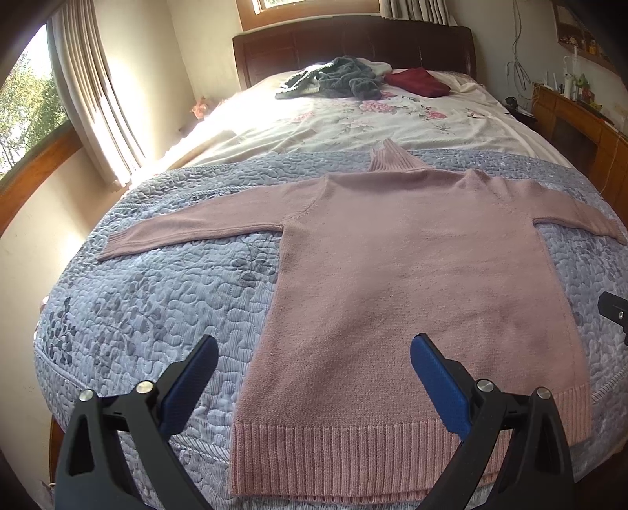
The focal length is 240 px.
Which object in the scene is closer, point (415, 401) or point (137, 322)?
point (415, 401)

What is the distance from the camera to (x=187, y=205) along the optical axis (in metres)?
0.506

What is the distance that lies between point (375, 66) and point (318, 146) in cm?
106.0

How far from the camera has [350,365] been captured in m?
0.231

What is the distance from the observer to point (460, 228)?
0.344m

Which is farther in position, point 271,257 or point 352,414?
point 271,257

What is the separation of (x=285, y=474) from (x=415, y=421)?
13.4 centimetres

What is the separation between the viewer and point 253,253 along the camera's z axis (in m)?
0.367

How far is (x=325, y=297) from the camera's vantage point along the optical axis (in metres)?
0.288

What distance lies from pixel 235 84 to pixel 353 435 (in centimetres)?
214.5

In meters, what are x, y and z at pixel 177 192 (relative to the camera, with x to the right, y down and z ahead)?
(-0.377, -0.207, 0.568)

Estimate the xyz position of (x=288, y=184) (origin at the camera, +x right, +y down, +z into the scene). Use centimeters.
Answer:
(-5.5, -17.7, 49.6)

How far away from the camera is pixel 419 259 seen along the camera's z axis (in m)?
0.317

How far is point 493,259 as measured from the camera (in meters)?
0.285

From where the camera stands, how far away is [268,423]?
7.54 inches

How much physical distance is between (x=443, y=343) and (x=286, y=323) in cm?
17.9

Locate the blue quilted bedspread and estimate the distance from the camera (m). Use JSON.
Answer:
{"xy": [157, 306], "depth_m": 0.305}

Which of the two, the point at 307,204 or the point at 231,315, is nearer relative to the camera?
the point at 231,315
